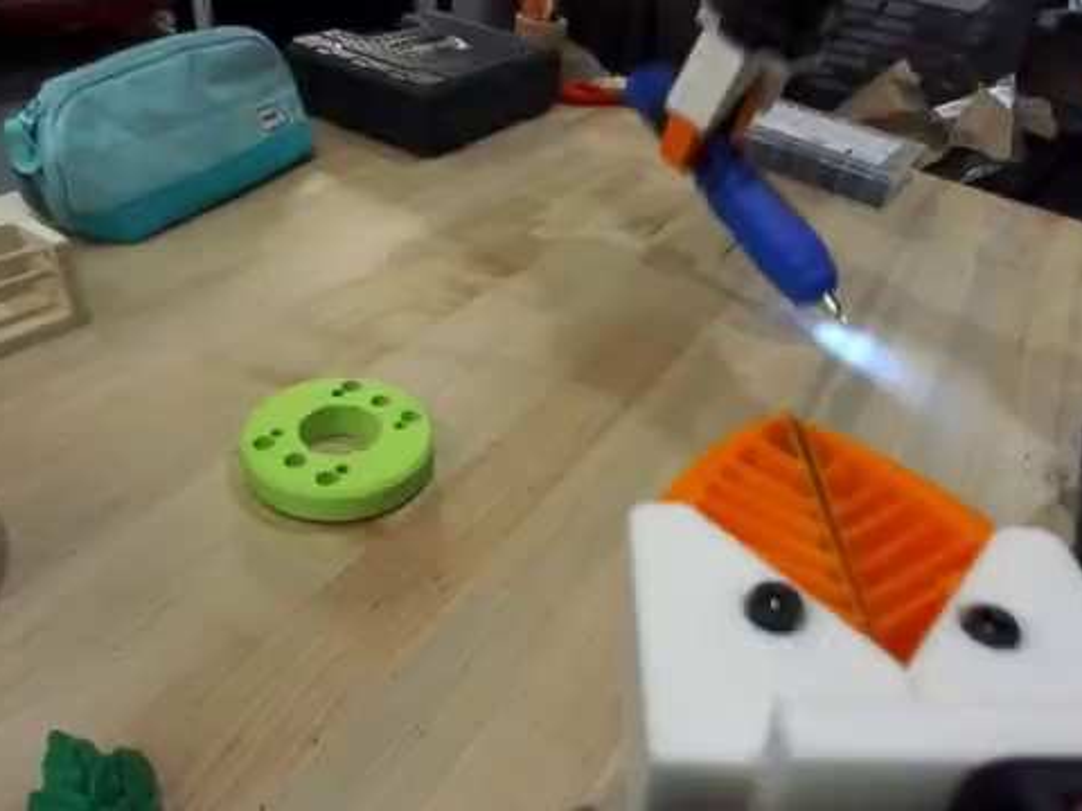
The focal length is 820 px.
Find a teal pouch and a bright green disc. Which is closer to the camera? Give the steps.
Teal pouch: pixel (161, 127), depth ≈ 54.0 cm
Bright green disc: pixel (336, 447), depth ≈ 40.5 cm
Comparison: 40.5 < 54.0
Closer: bright green disc
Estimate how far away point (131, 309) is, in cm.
47.7
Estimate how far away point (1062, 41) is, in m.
1.533
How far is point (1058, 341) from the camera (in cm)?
61.7
